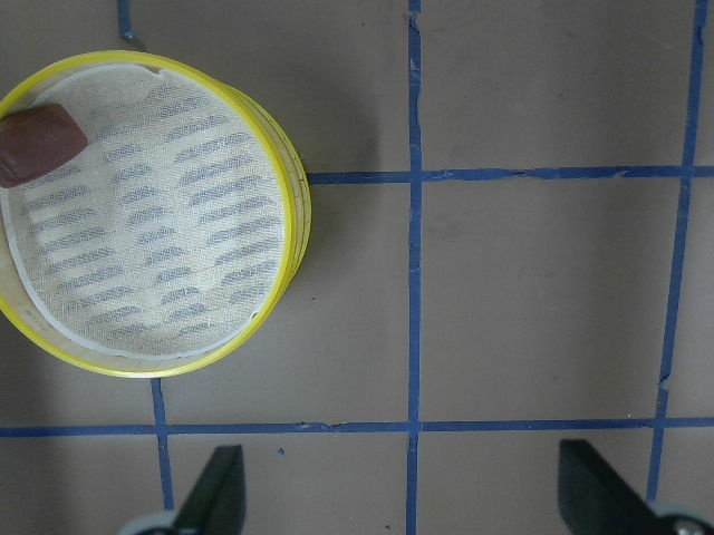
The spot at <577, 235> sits 460mm from the camera.
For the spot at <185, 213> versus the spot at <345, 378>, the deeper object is the spot at <345, 378>.
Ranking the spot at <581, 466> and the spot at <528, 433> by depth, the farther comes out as the spot at <528, 433>.
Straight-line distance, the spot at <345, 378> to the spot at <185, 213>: 214mm.
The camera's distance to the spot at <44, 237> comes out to 372mm.
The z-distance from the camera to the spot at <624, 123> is 441mm.
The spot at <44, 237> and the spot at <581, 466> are 381mm apart.
